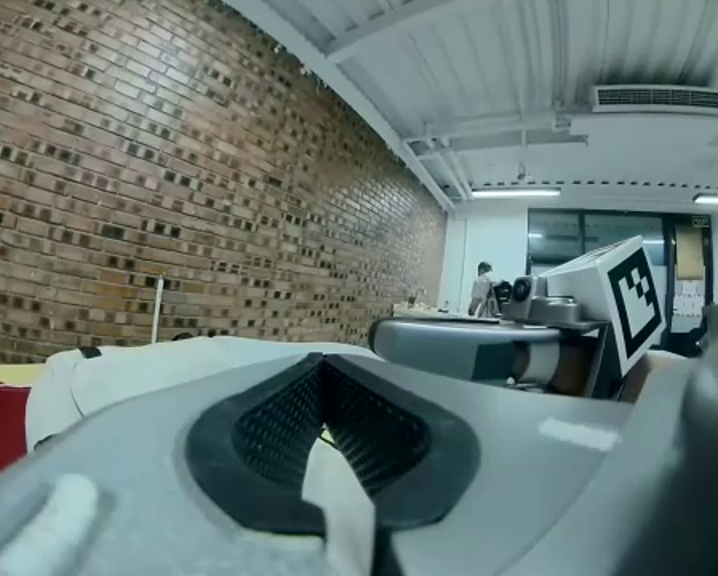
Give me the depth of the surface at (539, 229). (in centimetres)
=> 343 cm
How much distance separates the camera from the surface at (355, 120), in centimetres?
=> 172 cm
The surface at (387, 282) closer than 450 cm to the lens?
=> Yes
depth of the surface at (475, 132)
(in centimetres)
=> 200 cm
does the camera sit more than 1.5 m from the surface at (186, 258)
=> No
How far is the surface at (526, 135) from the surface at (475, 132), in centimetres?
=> 68 cm
